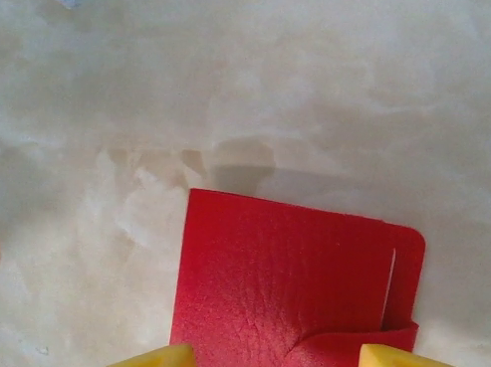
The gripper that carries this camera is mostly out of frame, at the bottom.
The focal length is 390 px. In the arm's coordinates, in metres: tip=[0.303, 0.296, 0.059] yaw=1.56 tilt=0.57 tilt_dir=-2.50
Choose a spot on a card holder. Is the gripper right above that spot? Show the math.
Card holder: at (286, 282)
Where the gripper would land: (314, 327)
Gap right in the picture ~ -0.009 m
Gap up in the picture ~ 0.014 m
Picture right, in the arm's axes = (cos(yaw), sin(yaw)) = (cos(1.56), sin(1.56)) = (0.011, 1.000)
Picture up, in the arm's axes = (-sin(yaw), cos(yaw)) = (-1.000, 0.011)
Move = gap right * picture right + gap up * picture up = -0.009 * (0.011, 1.000) + 0.014 * (-1.000, 0.011) = (-0.014, -0.009) m
New position = tip + move = (0.303, 0.296) + (-0.014, -0.009) = (0.289, 0.287) m
Length of the move = sqrt((-0.014)**2 + (-0.009)**2) = 0.017 m
Lined up (within 0.02 m)? 0.017 < 0.02, so yes
